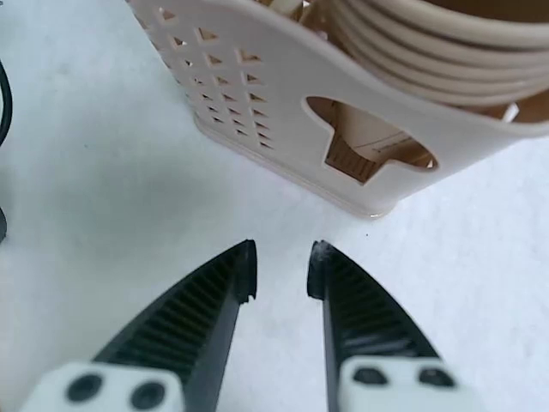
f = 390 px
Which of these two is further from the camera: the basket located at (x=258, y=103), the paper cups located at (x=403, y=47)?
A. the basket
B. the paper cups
A.
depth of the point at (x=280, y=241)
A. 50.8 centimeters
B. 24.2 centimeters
B.
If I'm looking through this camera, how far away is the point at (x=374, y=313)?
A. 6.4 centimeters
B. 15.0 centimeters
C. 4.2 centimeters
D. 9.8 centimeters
D.
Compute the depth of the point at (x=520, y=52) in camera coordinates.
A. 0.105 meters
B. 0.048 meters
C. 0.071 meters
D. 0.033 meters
C.
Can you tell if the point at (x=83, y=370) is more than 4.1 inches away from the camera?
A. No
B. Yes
A.
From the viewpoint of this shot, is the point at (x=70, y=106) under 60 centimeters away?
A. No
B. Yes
B.
